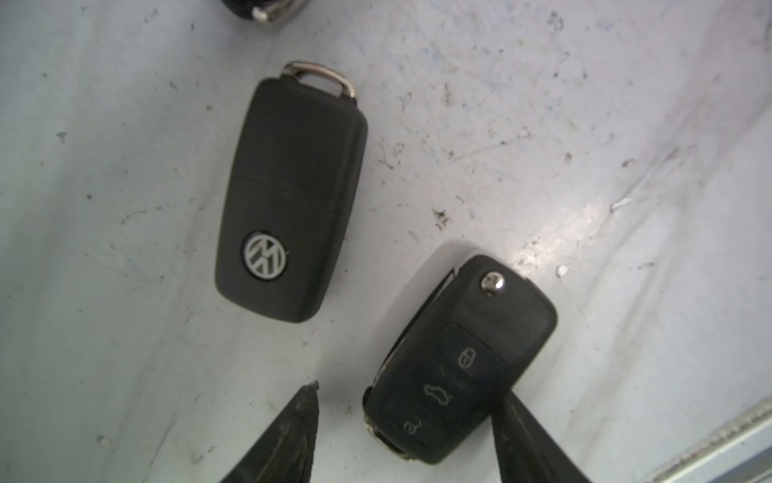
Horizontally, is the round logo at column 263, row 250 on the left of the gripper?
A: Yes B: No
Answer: A
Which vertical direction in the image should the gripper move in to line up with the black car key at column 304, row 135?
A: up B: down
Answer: A
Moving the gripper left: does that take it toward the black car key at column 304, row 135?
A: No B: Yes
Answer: B
